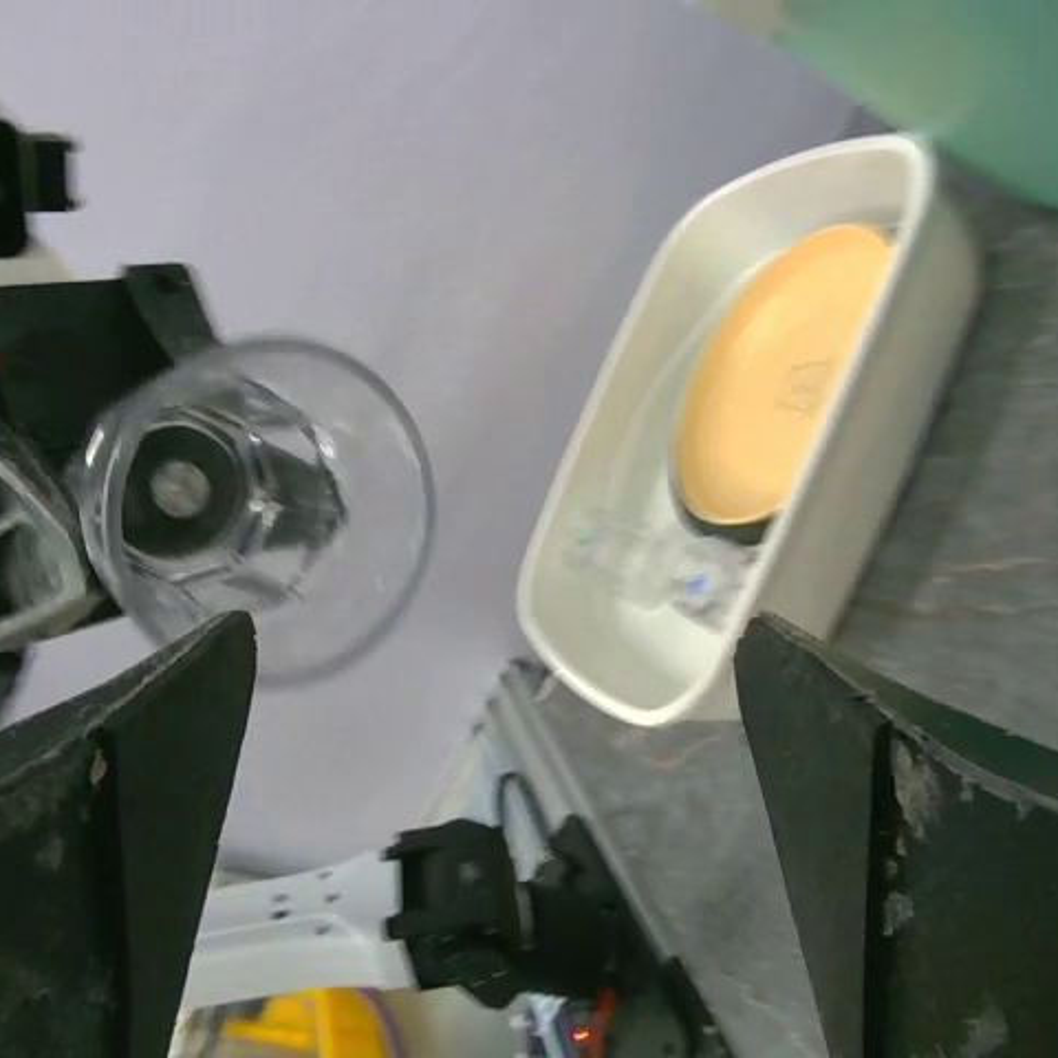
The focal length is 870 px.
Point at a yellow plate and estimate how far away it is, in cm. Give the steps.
Location: (776, 358)
Edges: (698, 527), (835, 228)
Apparent span = sqrt((835 - 698)^2 + (527 - 228)^2) = 329 px
Real span: about 20.5 cm
Distance from the camera = focal length * real span / apparent span = 870 * 20.5 / 329 = 54.2 cm
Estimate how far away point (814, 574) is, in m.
0.445
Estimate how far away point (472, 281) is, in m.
0.695
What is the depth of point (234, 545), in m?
0.206
